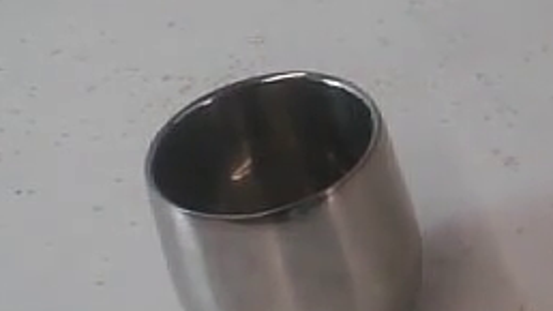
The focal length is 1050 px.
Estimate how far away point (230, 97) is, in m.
0.311
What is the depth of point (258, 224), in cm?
26.8
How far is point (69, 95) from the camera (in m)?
0.469
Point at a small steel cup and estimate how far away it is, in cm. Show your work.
Location: (286, 219)
Endpoints: (171, 269), (407, 190)
Span in pixels = √((407 − 171)² + (269 − 190)²) = 249 px
True span ≈ 6.9 cm
Distance from the camera = focal length × true span ÷ span in pixels = 1050 × 6.9 ÷ 249 = 29.1 cm
